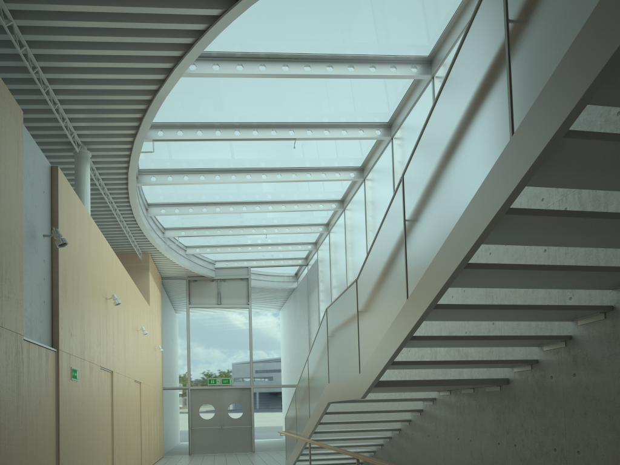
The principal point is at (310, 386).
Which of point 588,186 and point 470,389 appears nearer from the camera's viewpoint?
point 588,186

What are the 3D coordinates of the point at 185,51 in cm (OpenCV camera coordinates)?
(-138, -373, 573)

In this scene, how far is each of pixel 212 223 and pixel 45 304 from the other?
8.24 meters

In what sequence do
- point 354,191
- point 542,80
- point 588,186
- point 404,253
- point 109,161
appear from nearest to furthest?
point 542,80, point 588,186, point 404,253, point 109,161, point 354,191

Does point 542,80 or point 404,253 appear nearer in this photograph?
point 542,80

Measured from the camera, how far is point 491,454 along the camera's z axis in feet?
18.8

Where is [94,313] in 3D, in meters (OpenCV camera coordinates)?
(-3.06, -1.04, 7.32)

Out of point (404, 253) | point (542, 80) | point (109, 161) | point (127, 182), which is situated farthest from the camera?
point (127, 182)

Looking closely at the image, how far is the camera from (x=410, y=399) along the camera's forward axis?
280 inches

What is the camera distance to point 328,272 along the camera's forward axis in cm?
1407

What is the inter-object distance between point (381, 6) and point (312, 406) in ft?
17.2

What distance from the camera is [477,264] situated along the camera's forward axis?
10.6ft

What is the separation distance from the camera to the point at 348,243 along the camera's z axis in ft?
39.0

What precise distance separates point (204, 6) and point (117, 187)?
483 cm

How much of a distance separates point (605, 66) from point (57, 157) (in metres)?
8.15

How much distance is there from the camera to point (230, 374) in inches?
653

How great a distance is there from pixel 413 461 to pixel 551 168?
19.6ft

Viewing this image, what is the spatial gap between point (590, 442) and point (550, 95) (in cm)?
292

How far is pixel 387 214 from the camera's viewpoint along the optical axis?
435 centimetres

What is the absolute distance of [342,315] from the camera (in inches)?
236

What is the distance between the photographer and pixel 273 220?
1314 centimetres

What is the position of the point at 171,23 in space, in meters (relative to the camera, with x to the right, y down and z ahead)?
(-1.43, -3.72, 5.28)

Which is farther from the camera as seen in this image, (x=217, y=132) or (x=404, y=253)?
(x=217, y=132)
